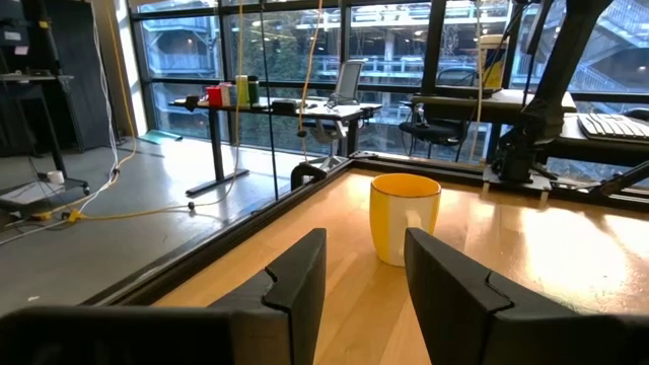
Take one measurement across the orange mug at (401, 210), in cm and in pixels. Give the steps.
True size: about 12.3 cm
Edge pixels: (394, 266), (407, 175)
Size in the image = sqrt((407 - 394)^2 + (266 - 175)^2) = 92 px
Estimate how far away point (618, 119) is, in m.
1.044
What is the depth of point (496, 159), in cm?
72.8
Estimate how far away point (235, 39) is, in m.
3.595
